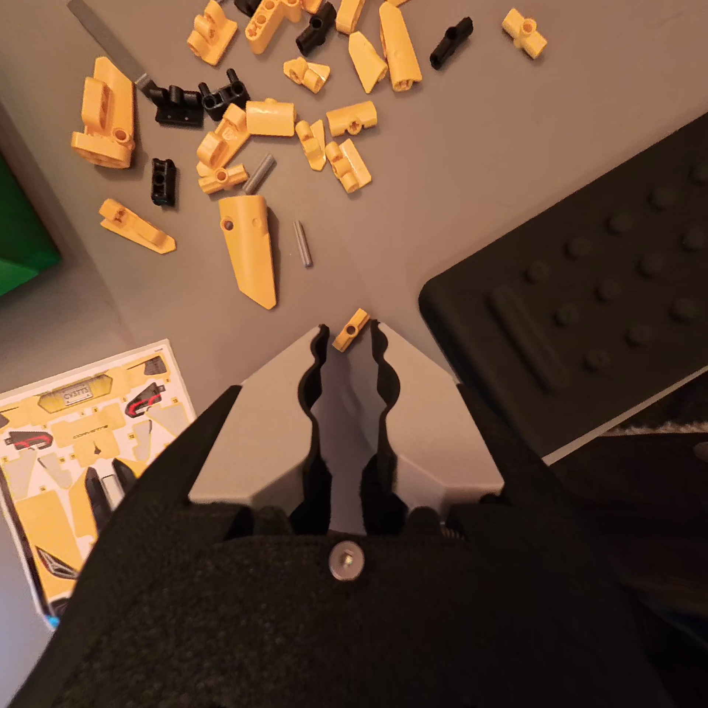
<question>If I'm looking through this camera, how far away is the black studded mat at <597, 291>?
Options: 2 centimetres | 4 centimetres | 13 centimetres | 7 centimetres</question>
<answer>13 centimetres</answer>
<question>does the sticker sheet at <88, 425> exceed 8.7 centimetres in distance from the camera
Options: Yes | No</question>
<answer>Yes</answer>
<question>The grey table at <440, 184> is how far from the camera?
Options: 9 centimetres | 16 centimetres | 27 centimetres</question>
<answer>16 centimetres</answer>
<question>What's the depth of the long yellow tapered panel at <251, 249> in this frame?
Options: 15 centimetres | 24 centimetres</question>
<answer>15 centimetres</answer>
